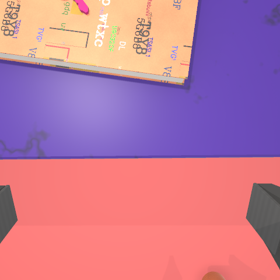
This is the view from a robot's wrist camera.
Depth to the book at pixel column 93, row 36, please.
A. 17.1 cm
B. 36.1 cm
Answer:
A. 17.1 cm
The spot at column 117, row 238 is it farther from camera than the spot at column 206, row 43?
A. Yes
B. No
Answer:
A. Yes
I want the one farther from the camera, the spot at column 147, row 146 or the spot at column 58, row 218.
A. the spot at column 58, row 218
B. the spot at column 147, row 146
Answer:
A. the spot at column 58, row 218
How far off is the spot at column 50, row 98 from whoever took this picture?
A. 18.0 cm
B. 8.9 cm
Answer:
A. 18.0 cm
How far into the scene is the spot at column 116, row 122, counting from the camera?
A. 17.8 cm
B. 35.9 cm
Answer:
A. 17.8 cm
For this image, determine the depth of the spot at column 269, row 80.
A. 68.0 cm
B. 43.9 cm
C. 18.3 cm
D. 28.3 cm
Answer:
C. 18.3 cm
